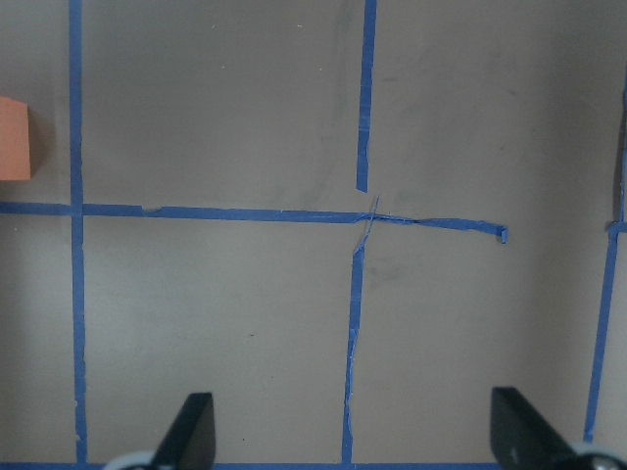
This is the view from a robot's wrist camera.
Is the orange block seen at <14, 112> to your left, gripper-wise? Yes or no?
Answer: Yes
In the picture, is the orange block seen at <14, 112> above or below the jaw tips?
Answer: Above
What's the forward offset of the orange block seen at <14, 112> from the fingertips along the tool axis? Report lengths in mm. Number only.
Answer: 213
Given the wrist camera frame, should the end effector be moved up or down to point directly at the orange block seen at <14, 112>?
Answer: up
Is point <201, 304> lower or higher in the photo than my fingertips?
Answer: Higher
